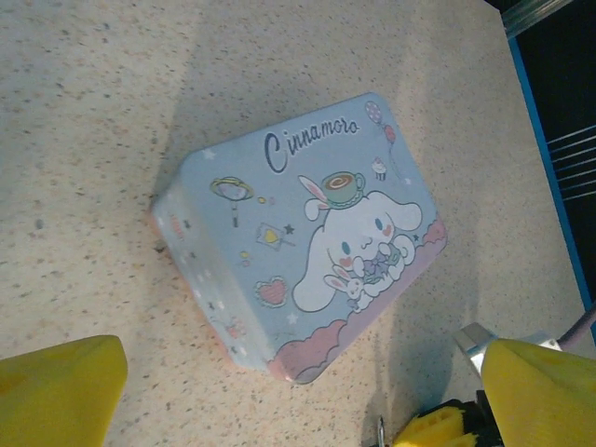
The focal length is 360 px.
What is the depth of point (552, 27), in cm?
67.3
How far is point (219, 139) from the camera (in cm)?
27.1
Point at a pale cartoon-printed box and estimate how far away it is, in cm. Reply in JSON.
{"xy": [299, 223], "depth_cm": 20.0}
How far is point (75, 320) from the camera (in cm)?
19.4
